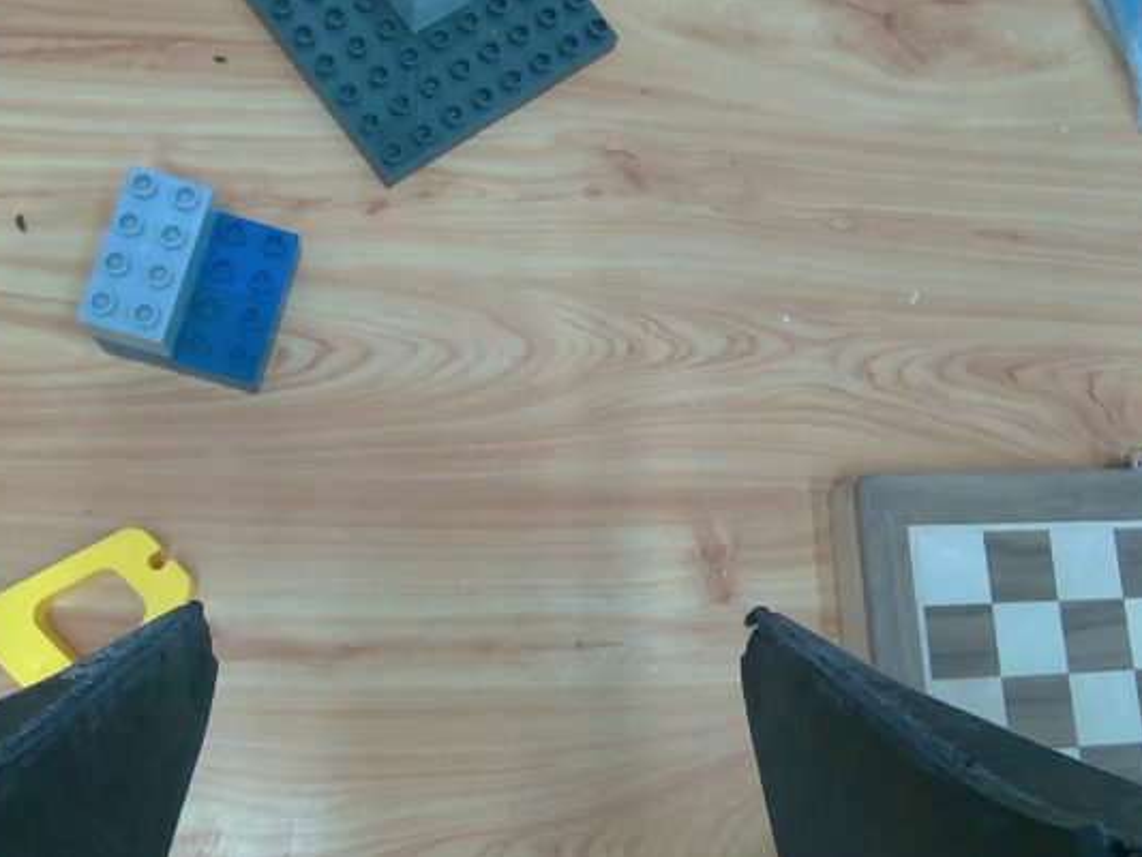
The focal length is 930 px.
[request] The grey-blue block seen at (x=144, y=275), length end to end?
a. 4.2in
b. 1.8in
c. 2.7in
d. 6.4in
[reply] c.
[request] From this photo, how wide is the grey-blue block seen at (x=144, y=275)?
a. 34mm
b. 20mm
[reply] a.
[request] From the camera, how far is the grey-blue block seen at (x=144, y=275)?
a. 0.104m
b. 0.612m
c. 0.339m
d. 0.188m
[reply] c.
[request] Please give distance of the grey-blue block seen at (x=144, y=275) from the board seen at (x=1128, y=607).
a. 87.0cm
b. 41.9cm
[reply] b.
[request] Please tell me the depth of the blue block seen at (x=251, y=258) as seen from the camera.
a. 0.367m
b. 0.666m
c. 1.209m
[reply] a.
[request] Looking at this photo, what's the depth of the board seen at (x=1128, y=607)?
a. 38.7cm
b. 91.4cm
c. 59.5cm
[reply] a.
